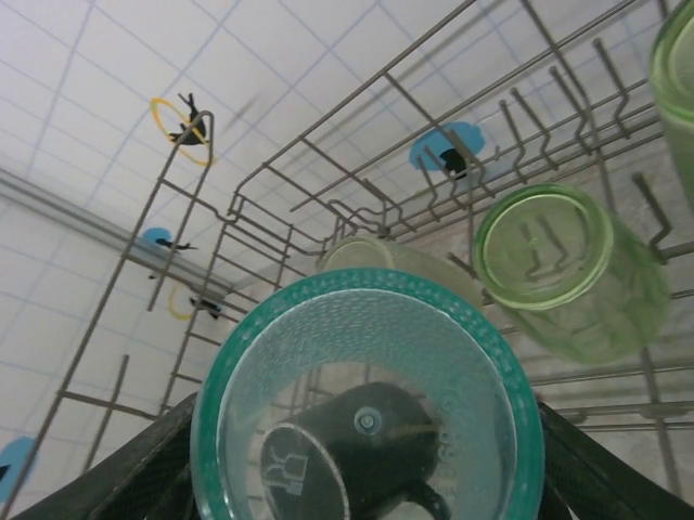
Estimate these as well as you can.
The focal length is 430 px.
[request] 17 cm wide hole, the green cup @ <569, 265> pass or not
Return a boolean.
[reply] True
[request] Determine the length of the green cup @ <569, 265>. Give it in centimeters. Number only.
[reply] 11.3
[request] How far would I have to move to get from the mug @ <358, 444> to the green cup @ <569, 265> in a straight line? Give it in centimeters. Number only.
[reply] 14.1
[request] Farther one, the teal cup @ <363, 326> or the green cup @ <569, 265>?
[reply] green cup
